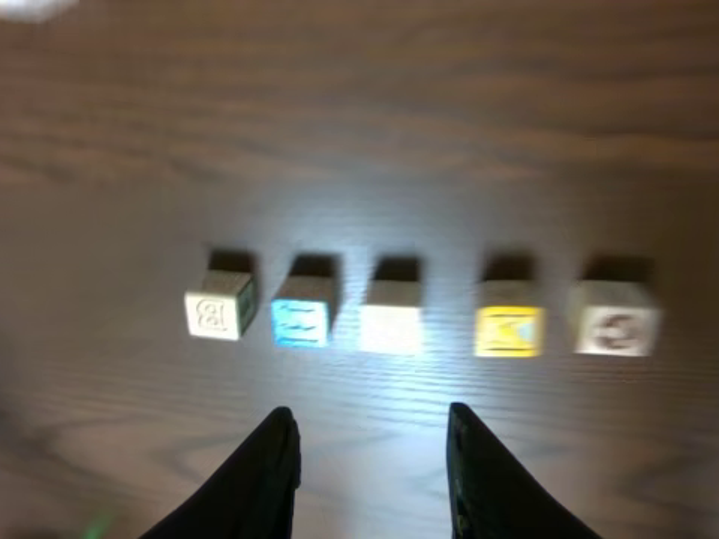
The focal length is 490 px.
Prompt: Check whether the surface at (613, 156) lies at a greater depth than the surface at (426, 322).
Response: No

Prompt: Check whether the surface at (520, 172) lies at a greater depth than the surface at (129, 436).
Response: No

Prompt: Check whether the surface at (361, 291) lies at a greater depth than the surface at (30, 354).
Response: No

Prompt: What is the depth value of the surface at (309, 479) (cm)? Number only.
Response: 36.1

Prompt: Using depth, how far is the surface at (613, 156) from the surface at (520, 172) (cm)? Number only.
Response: 4.4

